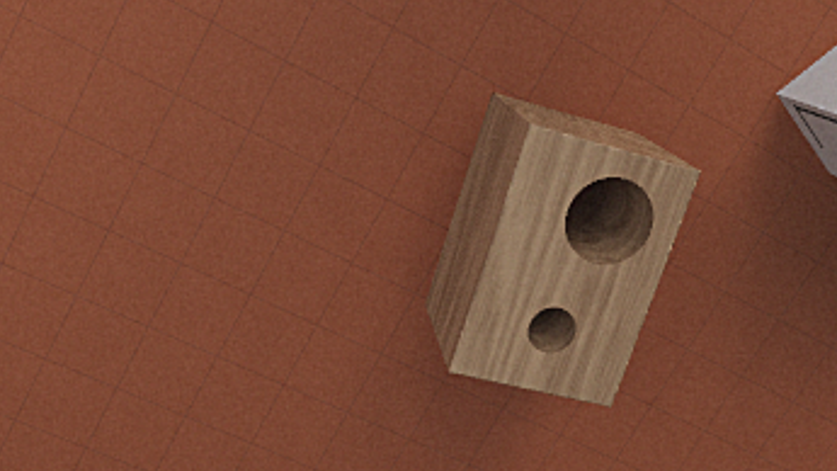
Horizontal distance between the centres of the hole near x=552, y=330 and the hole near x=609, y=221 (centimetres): 3 cm
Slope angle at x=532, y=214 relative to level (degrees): 0 deg
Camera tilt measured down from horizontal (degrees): 70 deg
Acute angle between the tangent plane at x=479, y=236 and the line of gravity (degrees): 0 deg
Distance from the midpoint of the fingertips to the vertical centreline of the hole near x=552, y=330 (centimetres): 6 cm
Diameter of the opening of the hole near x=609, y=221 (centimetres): 2 cm
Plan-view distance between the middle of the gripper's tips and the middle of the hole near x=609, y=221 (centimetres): 7 cm
